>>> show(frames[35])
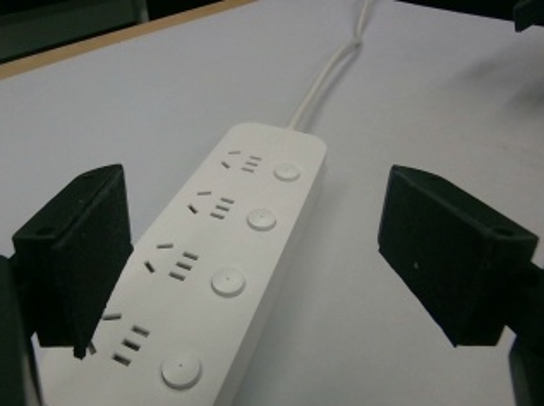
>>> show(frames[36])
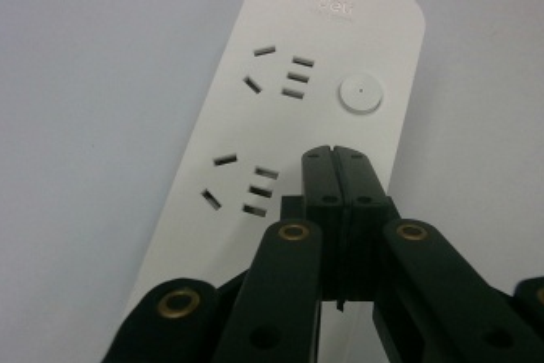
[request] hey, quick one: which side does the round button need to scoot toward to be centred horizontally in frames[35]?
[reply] Right
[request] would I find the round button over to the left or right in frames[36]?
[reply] Right
